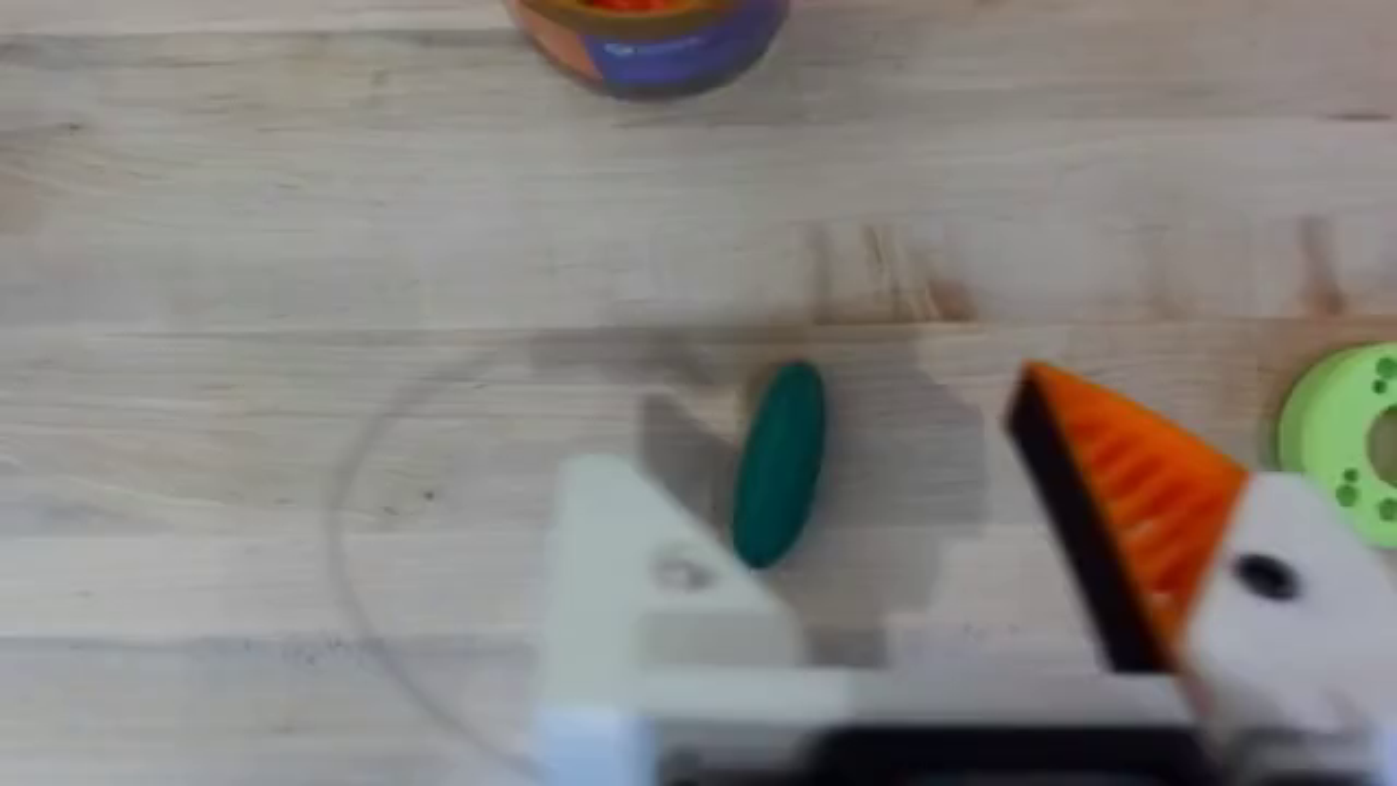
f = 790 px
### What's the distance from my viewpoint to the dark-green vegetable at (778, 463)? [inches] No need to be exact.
That's 13 in.

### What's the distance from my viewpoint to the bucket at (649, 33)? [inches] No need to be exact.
That's 13 in.

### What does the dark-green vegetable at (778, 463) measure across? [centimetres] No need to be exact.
My estimate is 3 cm.

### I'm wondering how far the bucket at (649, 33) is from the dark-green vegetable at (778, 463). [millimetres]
About 185 mm.

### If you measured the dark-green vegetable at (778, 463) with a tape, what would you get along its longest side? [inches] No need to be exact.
It comes to about 4 in.

